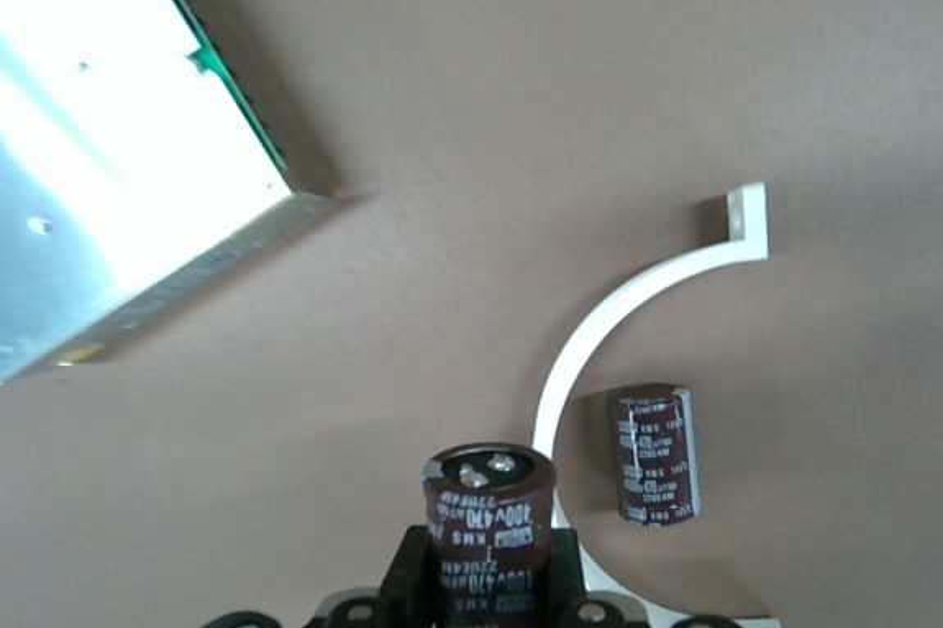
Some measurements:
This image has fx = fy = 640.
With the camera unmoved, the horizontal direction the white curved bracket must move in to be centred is left.
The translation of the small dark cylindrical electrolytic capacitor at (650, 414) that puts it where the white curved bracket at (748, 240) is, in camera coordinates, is 1.3 inches right, 2.3 inches up and 0.2 inches back.
